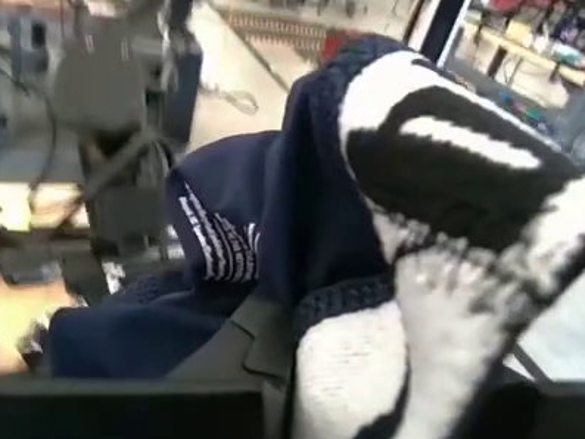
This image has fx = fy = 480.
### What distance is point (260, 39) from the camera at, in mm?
Around 4669 millimetres.

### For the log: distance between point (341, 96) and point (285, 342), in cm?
Roughly 3.9 centimetres.

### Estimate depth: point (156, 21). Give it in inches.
Its depth is about 17.4 inches.

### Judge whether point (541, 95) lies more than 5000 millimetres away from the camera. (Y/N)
N

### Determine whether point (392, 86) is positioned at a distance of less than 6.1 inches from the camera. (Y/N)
Y

